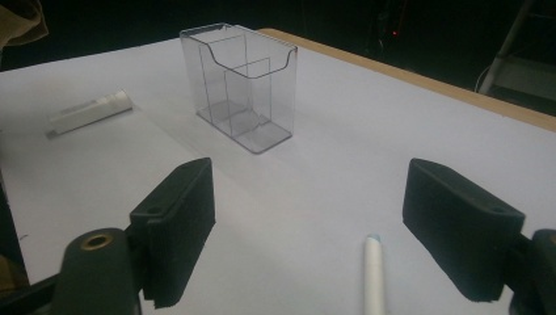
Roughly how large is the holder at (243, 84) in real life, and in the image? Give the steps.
Actual size: about 13.1 cm
Opposite edges: (234, 141), (239, 24)
Size in pixels = sqrt((239 - 234)^2 + (141 - 24)^2) = 117 px
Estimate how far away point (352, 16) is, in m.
1.532
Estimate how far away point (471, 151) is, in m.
0.316
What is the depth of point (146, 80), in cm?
45.1
